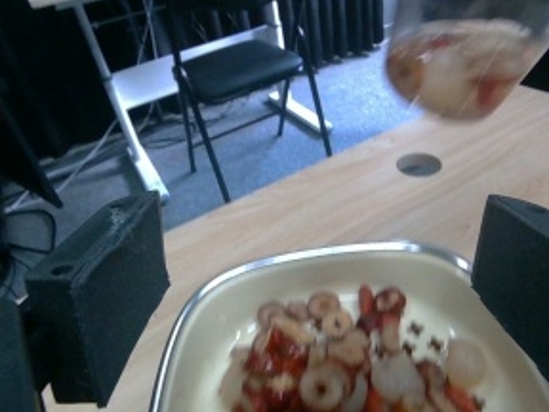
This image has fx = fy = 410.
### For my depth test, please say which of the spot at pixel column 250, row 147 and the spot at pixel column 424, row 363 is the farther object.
The spot at pixel column 250, row 147.

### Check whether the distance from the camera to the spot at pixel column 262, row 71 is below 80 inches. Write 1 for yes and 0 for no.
1

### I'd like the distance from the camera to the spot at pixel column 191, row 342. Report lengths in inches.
7.0 inches.

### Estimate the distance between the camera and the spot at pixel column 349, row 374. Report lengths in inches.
6.1 inches.

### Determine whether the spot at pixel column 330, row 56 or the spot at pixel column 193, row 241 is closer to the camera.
The spot at pixel column 193, row 241.

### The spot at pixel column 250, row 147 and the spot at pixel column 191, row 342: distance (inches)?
63.4 inches.

